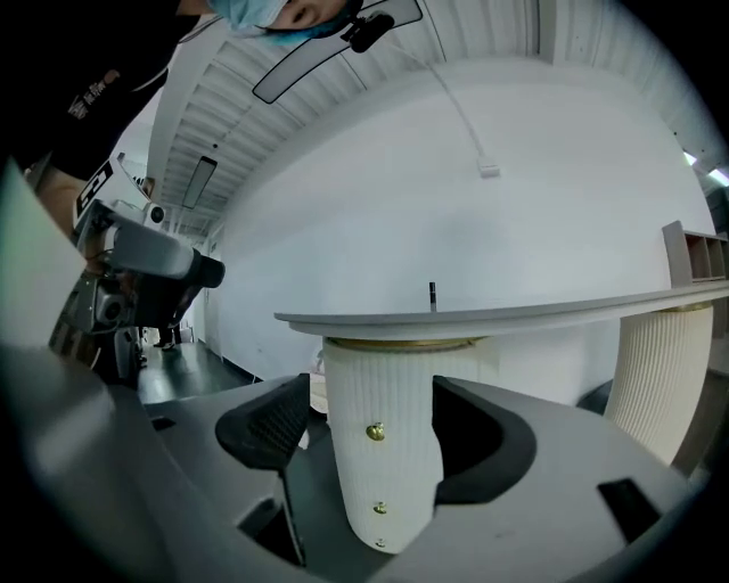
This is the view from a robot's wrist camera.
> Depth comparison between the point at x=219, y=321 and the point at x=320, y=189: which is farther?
The point at x=219, y=321 is further away.
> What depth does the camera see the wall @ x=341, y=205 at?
That's 37.2 inches.
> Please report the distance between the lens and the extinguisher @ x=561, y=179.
I can't spot any extinguisher.
